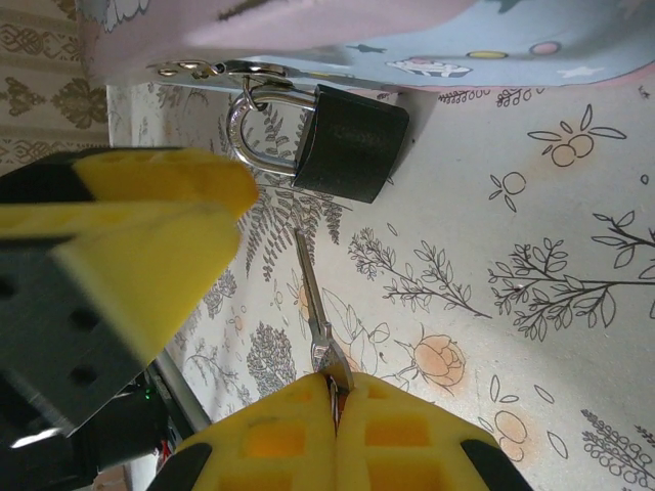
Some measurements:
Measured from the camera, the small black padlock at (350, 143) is 11.9 centimeters away.
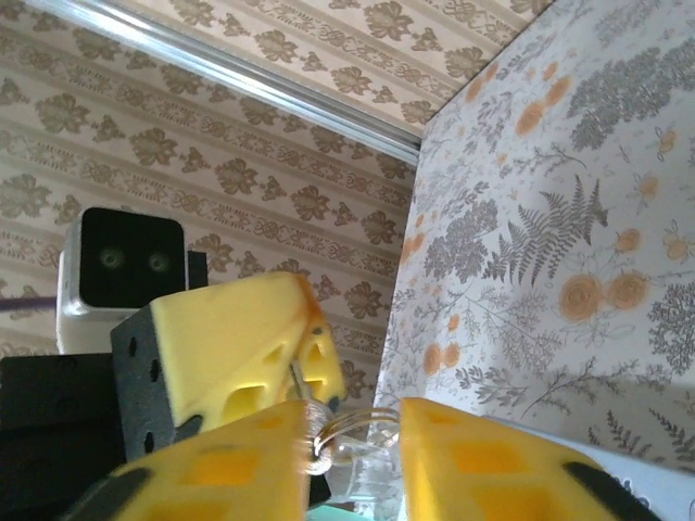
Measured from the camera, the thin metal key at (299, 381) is 11.0 centimeters away.
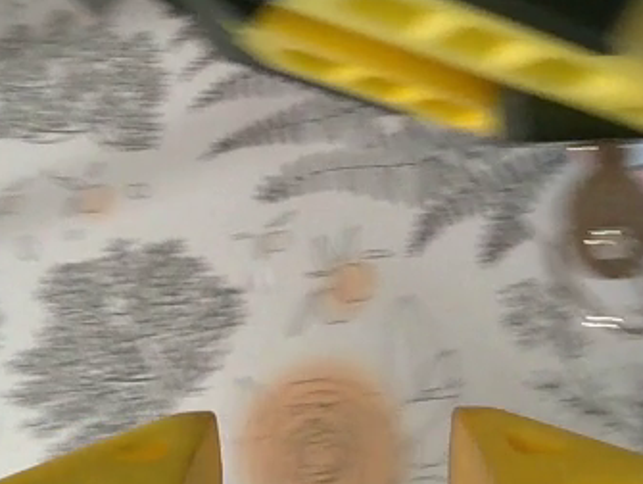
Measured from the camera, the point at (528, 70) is 9.0 centimeters away.
